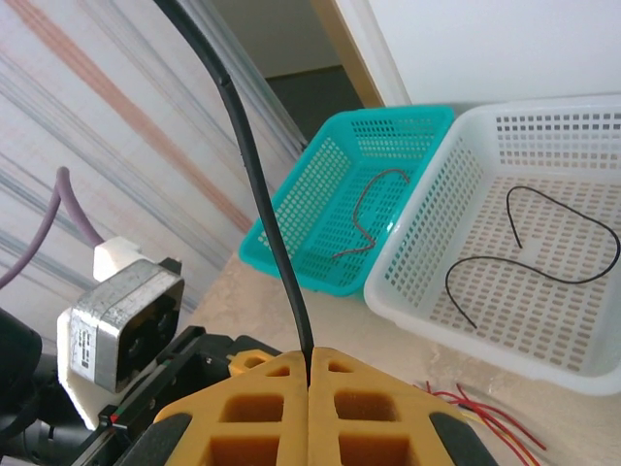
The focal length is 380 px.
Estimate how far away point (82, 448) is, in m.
0.164
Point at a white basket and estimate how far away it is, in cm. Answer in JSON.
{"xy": [544, 329], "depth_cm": 42.8}
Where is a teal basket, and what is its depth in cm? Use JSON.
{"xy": [359, 145], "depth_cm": 76.5}
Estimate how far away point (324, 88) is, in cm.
297.9
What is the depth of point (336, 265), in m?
0.654
